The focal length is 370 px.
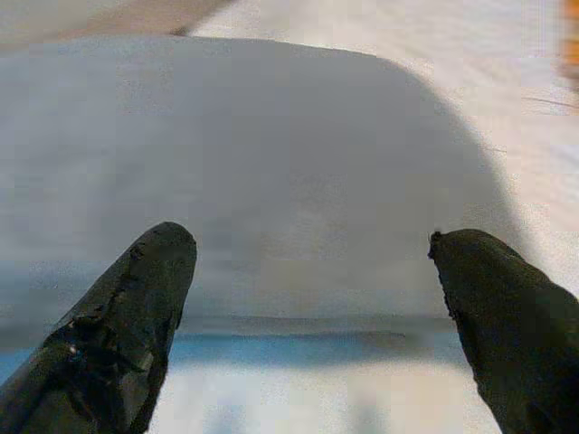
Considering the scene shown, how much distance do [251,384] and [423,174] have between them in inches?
6.44

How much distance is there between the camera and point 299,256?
0.545ft

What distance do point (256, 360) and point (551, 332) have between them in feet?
0.663

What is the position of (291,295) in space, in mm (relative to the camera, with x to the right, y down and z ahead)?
(0, 36, 161)

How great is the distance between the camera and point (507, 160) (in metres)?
0.396

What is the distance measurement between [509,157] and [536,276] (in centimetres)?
38.5

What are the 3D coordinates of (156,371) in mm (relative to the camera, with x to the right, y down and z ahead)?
(-27, 31, 72)

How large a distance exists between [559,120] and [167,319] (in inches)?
21.15

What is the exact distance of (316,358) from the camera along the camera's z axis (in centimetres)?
24.1

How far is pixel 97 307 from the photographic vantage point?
0.207ft

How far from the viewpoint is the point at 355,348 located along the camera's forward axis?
24.6 centimetres

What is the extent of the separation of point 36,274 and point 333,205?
0.131 meters

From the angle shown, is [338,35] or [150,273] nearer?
[150,273]

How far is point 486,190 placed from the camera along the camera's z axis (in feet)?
0.706

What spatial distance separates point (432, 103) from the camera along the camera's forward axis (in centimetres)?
24.0

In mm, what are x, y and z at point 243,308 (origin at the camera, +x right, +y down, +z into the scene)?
(-20, 41, 157)

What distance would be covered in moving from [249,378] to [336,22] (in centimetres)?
60.7

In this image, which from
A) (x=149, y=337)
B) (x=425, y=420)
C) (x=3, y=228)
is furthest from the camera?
(x=425, y=420)

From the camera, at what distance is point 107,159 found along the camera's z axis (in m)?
0.171

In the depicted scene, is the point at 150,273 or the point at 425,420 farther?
the point at 425,420

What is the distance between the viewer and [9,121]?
0.177m

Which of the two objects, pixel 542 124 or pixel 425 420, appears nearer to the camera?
pixel 425 420

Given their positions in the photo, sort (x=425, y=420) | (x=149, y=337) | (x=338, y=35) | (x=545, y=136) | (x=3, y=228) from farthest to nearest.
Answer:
(x=338, y=35), (x=545, y=136), (x=425, y=420), (x=3, y=228), (x=149, y=337)
